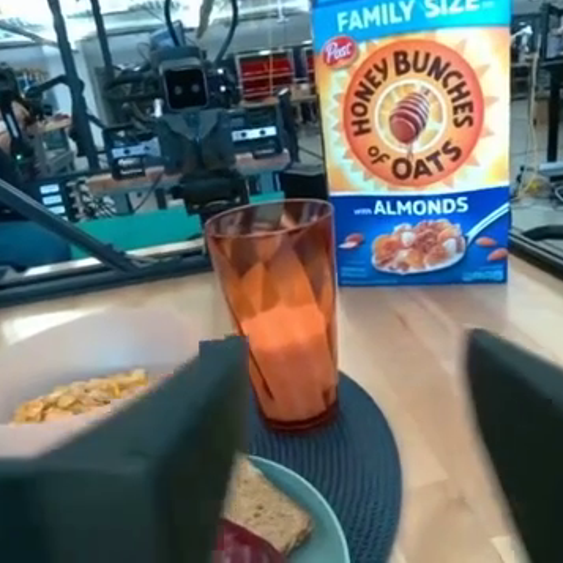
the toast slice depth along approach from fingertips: 0.124 m
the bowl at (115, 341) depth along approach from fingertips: 0.325 m
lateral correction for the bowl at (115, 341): Left
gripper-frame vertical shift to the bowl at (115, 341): Down 0.169 m
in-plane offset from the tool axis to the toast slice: Left 0.031 m; down 0.165 m
